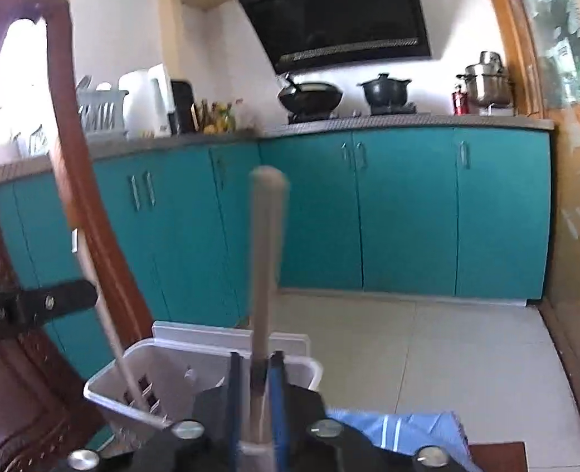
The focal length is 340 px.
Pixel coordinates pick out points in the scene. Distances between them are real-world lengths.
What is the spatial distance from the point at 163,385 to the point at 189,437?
19.7 centimetres

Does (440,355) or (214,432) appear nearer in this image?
(214,432)

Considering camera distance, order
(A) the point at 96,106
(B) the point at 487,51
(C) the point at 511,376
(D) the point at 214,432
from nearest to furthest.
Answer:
(D) the point at 214,432, (A) the point at 96,106, (C) the point at 511,376, (B) the point at 487,51

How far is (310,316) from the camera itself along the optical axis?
1490mm

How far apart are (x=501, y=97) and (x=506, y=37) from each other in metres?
0.416

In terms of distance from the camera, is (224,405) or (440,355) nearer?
(224,405)

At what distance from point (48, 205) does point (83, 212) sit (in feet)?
1.517

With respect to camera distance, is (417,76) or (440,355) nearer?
(440,355)

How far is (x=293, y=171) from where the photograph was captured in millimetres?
1536

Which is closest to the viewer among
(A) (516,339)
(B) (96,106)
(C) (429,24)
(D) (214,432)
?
(D) (214,432)

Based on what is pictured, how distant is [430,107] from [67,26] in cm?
177.2

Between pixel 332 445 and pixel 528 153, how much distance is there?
1.494 metres

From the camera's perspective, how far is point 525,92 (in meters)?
1.386

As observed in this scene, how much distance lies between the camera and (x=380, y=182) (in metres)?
1.413

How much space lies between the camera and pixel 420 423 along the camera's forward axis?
282 mm

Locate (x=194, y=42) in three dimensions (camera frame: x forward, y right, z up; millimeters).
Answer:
(1851, -556, 1228)

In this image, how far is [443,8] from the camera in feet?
4.961

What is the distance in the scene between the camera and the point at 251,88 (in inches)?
78.10

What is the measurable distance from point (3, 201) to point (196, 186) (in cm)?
68.7

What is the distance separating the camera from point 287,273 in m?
1.697

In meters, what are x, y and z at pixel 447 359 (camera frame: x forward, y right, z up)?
(1.074, 0.571, -0.416)

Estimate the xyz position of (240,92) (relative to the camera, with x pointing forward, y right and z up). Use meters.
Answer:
(2.016, -0.291, 0.909)

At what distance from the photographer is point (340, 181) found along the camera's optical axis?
147.5 centimetres
